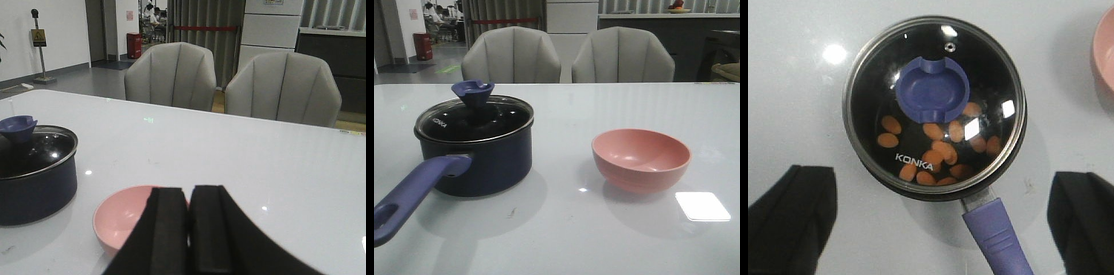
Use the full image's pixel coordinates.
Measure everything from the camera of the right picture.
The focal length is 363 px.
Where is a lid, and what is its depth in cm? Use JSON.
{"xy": [934, 102], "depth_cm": 30.5}
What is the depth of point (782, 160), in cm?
43.0
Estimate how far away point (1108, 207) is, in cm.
8.4
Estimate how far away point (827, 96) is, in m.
0.450
